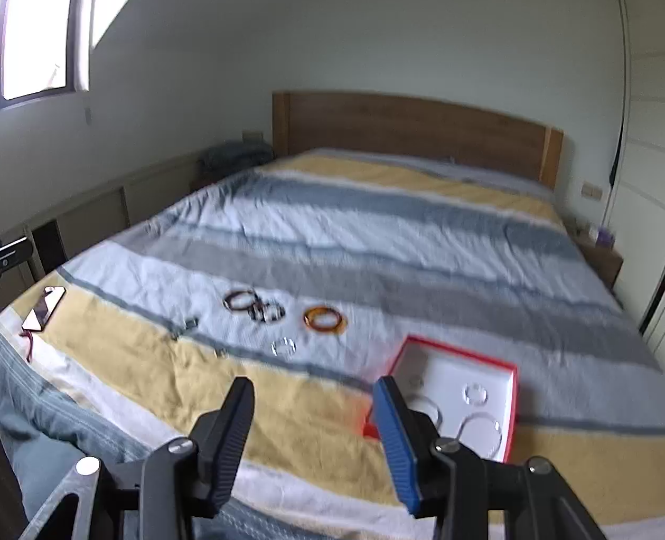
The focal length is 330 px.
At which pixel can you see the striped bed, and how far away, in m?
(371,239), 0.956 m

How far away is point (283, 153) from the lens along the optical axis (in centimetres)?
209.3

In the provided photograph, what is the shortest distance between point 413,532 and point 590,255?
187.1 cm

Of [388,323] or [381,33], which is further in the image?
[381,33]

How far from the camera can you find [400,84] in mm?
1724

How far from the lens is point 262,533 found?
26.0cm

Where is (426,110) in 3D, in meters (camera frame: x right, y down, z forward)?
(0.566, -0.962, 1.717)

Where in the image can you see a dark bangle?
(240,299)

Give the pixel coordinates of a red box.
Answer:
(456, 398)

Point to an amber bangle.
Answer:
(324, 318)

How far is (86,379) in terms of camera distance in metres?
0.414

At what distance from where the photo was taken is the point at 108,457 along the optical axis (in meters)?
0.294

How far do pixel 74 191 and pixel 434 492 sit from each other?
172.5 cm

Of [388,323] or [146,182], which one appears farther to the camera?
[146,182]

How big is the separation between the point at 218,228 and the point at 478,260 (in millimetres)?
807

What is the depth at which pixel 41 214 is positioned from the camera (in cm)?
100.4

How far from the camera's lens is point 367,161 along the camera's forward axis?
1640 mm

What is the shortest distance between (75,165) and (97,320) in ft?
3.652

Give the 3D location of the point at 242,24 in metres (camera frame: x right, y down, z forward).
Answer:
(-0.602, -1.780, 1.764)

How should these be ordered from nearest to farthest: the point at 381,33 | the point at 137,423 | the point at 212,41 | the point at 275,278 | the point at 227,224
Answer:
the point at 137,423, the point at 275,278, the point at 227,224, the point at 381,33, the point at 212,41

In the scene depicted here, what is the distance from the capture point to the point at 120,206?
58.68 inches
